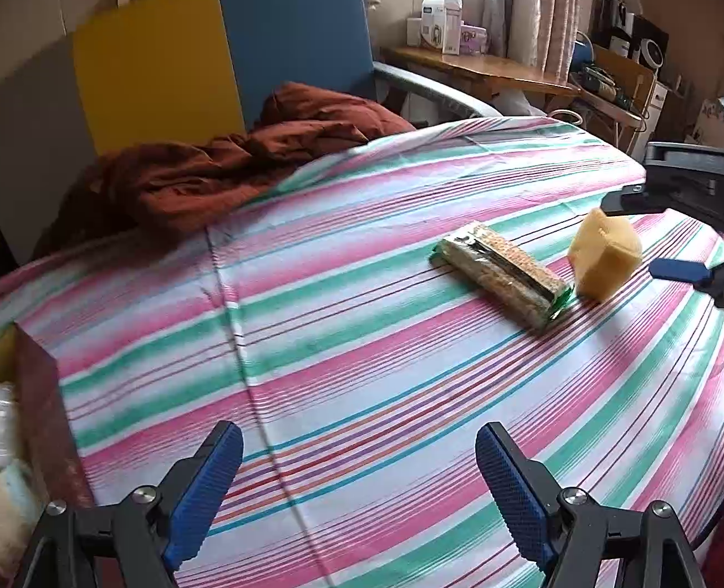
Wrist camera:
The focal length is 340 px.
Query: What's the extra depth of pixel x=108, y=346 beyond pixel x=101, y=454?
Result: The front-to-back separation from pixel x=101, y=454 back to pixel x=108, y=346 is 2.1 in.
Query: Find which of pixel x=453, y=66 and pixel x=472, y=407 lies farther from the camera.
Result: Comparing how far pixel x=453, y=66 and pixel x=472, y=407 are from the camera, the farther is pixel x=453, y=66.
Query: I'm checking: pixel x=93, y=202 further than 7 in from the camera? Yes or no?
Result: yes
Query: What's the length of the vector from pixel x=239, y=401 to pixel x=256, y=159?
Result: From pixel x=239, y=401 to pixel x=256, y=159 it is 9.4 in.
